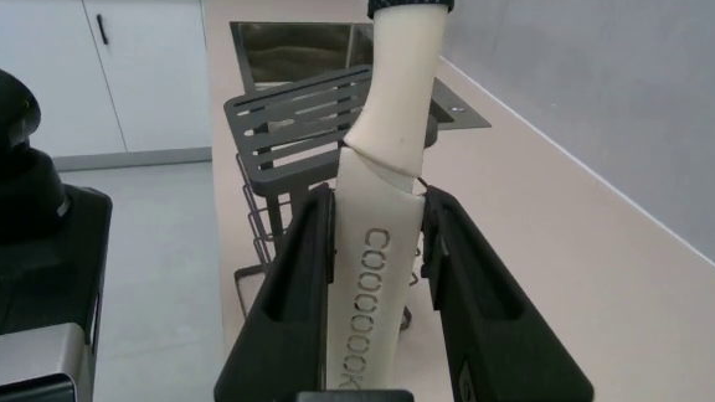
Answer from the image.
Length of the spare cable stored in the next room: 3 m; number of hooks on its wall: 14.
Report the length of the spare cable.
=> 3 m
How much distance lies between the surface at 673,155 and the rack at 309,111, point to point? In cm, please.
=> 52.5 cm
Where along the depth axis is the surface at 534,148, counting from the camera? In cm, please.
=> 63.2 cm
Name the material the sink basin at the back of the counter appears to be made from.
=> Shiny metal, likely stainless steel
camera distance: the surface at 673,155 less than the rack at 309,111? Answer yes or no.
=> no
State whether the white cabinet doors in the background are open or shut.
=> The white cabinet doors are shut.
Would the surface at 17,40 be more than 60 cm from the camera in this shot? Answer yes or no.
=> yes
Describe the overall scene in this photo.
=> A black gripper holds a cream-white handle with letters cut into it above a pale countertop. Behind it are a dark grey slatted rack and a sink set into the counter. On the left are a grey floor, white cabinets and part of some black equipment.
